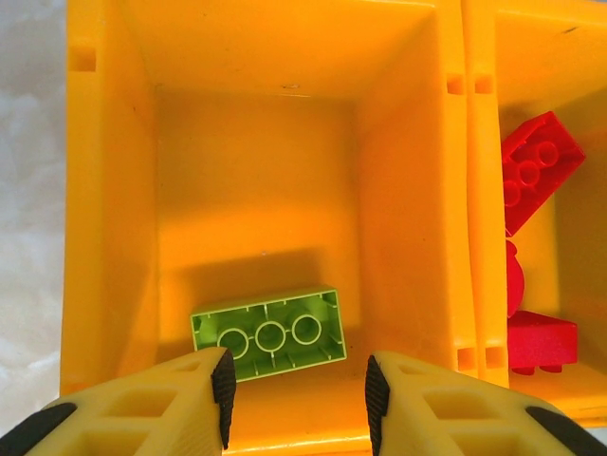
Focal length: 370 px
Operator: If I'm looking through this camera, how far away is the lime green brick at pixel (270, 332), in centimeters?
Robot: Approx. 16 centimeters.
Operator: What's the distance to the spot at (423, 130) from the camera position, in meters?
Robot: Approx. 0.13 meters.
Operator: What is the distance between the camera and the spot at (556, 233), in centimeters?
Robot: Approx. 21 centimeters.
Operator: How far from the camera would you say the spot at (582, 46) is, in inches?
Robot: Approx. 6 inches.
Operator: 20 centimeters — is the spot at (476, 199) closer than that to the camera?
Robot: Yes.
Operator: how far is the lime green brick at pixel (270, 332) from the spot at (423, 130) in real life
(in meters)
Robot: Approx. 0.10 meters.
